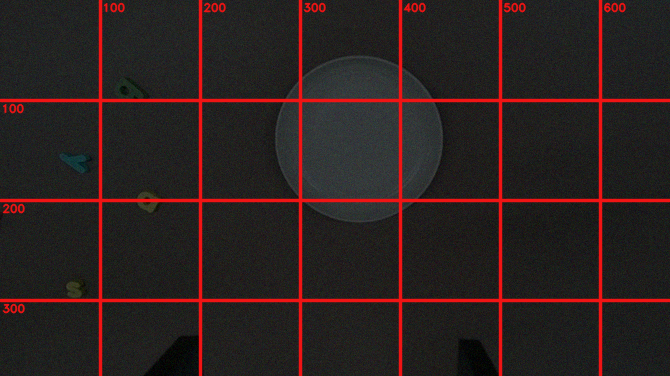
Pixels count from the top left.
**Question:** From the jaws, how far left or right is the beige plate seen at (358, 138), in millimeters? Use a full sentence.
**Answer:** Measured sideways from the fingers, the position of the beige plate seen at (358, 138) is 9 millimetres to the right.

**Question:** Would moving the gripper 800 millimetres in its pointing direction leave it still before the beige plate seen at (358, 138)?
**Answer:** no

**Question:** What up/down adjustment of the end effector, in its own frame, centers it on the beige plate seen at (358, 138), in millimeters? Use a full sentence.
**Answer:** In the gripper frame, the vertical correction needed to align with the beige plate seen at (358, 138) is 80 millimetres up.

